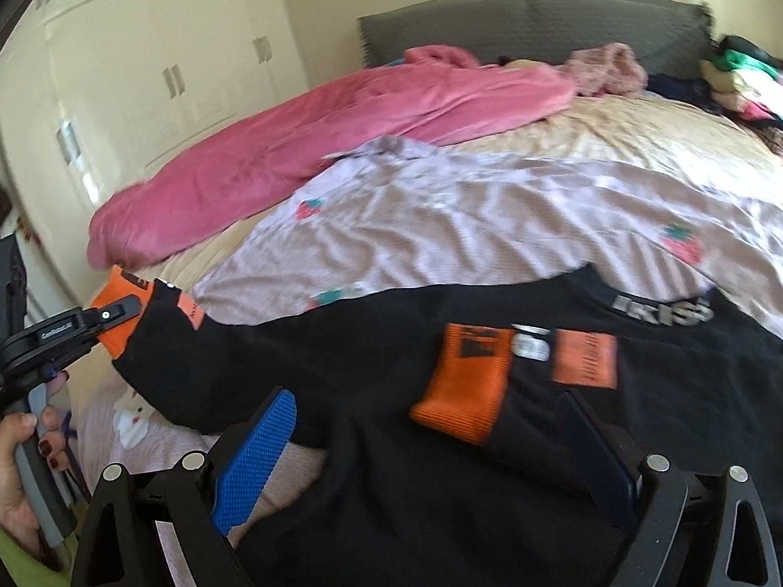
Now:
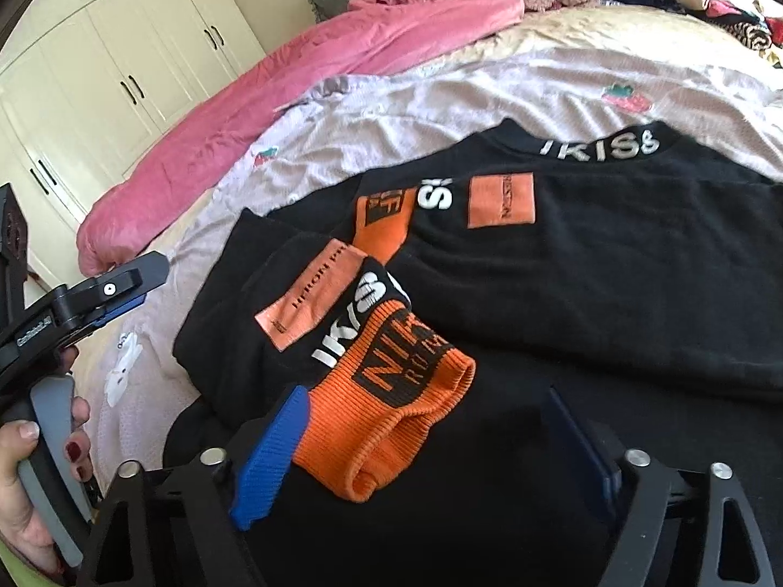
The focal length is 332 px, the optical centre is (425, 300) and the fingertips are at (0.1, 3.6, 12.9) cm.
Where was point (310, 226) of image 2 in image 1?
[389, 331]
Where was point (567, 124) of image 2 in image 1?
[632, 268]
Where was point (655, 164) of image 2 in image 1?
[705, 334]
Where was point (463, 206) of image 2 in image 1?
[552, 358]
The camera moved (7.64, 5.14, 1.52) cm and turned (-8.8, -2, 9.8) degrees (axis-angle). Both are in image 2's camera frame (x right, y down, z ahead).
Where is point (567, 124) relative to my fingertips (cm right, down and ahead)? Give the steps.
In image 1: (632, 268)
Lens distortion: too large to triangulate
Depth: about 24.8 cm
Right of the camera: about 12.7 cm
Down from the camera: about -15.9 cm
From the fingertips = (right, down, depth) - fingertips = (12.7, -15.9, 24.8) - (0.1, 3.6, 12.9) = (12.6, -19.5, 11.9) cm
Between the fingers? no
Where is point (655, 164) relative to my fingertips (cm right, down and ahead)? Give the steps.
In image 1: (705, 334)
Lens distortion: too large to triangulate
Depth: about 17.1 cm
Right of the camera: about 15.6 cm
Down from the camera: about -9.2 cm
From the fingertips = (right, down, depth) - fingertips = (15.6, -9.2, 17.1) - (0.1, 3.6, 12.9) = (15.5, -12.8, 4.2) cm
Between the fingers? no
